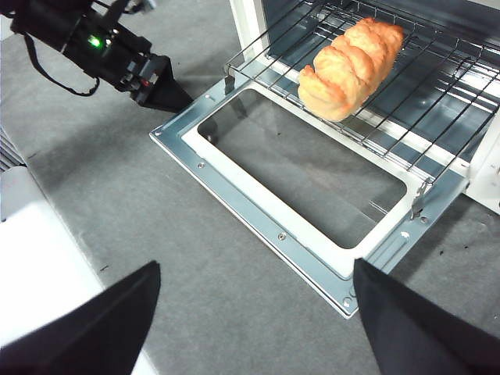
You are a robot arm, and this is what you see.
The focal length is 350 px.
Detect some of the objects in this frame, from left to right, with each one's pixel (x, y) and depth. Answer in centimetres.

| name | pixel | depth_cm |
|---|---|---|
| silver toaster oven | [324, 196] | 38.1 |
| braided bread loaf | [346, 71] | 29.3 |
| black wire rack | [441, 94] | 38.7 |

